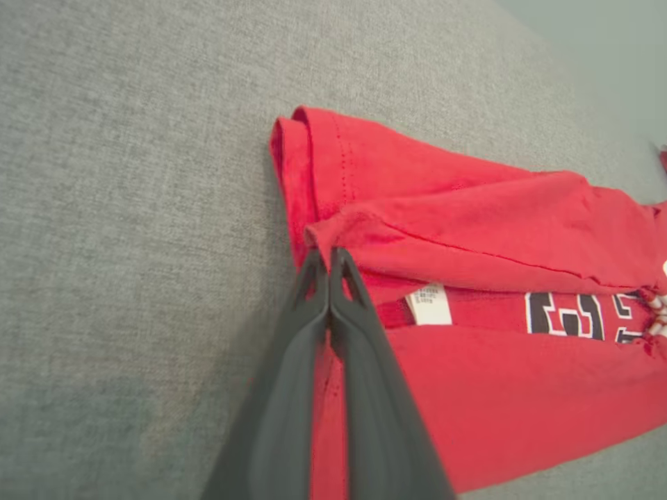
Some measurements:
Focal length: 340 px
Give me the range from the camera to point [287, 152]. Measure in cm. Answer: 13.1
Give an estimate of the distance between point [433, 303] and point [228, 102]. Measure in cm. Answer: 12.6
What's the depth of point [397, 57] in this frame? Measure in cm. Answer: 19.4
How far from the camera would you say point [436, 345] is? Measure in cm. Answer: 16.0
Estimate depth: point [228, 102]. Measure in cm. Answer: 13.2
Which is closest to the camera between point [576, 128] and point [433, 303]? Answer: point [433, 303]
